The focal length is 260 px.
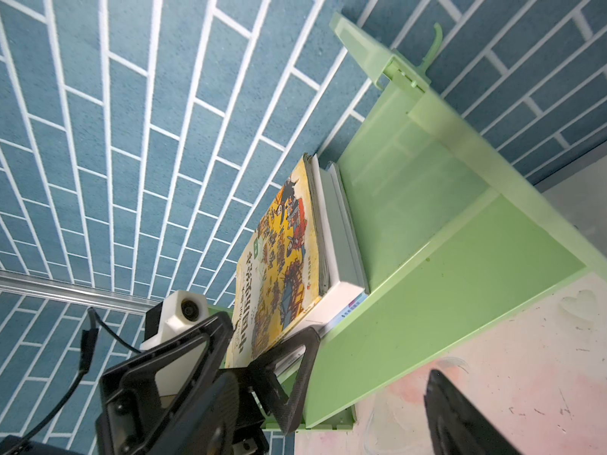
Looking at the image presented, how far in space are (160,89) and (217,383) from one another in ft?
1.062

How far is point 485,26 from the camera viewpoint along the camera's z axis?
24.8 centimetres

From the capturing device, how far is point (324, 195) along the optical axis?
0.260 meters

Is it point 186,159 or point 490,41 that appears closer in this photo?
point 490,41

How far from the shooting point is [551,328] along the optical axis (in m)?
0.292

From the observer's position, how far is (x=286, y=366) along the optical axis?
9.69 inches

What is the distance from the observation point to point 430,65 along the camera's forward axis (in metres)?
0.277

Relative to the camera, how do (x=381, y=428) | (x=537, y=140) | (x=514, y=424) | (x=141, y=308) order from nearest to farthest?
1. (x=514, y=424)
2. (x=537, y=140)
3. (x=381, y=428)
4. (x=141, y=308)

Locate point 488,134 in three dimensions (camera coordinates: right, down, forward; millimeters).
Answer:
(251, -118, 331)

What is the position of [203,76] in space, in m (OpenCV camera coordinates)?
(-0.108, -0.154, 0.296)

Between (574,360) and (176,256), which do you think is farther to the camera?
(176,256)

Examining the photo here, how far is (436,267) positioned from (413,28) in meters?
0.256

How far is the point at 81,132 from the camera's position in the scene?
0.355 metres

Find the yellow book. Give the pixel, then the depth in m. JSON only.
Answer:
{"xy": [275, 252], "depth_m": 0.303}

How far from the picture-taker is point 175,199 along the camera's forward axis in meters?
0.444

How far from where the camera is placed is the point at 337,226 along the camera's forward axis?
23.6 centimetres

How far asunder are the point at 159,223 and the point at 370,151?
0.408 m

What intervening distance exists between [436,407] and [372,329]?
337 mm
